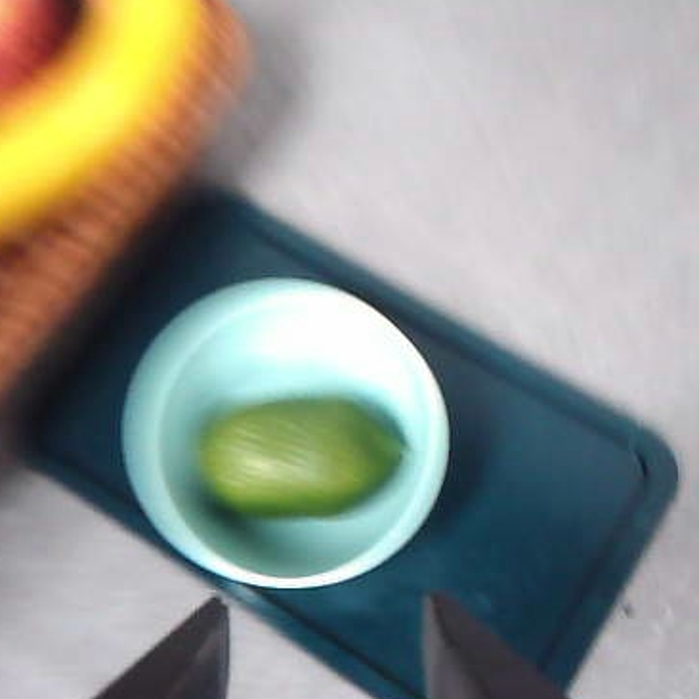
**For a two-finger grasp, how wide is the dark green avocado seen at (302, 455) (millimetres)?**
47 millimetres or so.

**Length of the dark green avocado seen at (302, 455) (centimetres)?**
Approximately 8.3 centimetres.

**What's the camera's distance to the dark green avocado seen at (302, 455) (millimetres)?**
It's about 338 millimetres away.

